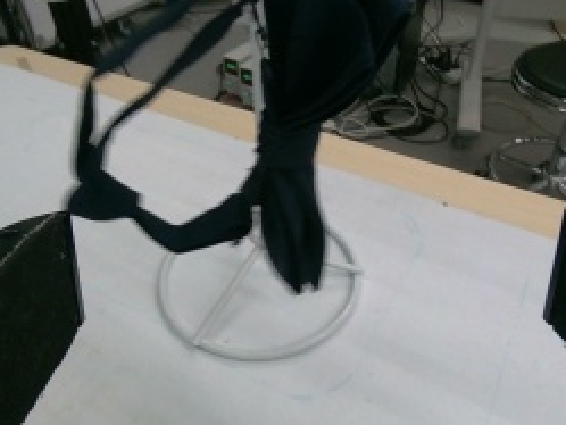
deeper object, pixel (251, 317) vs pixel (119, 82)	Pixel (119, 82).
pixel (139, 403) distance to camera	0.268m.
deeper object, pixel (446, 14) vs pixel (32, 419)	Pixel (446, 14).
pixel (444, 98) depth (from camera)	1.876m.
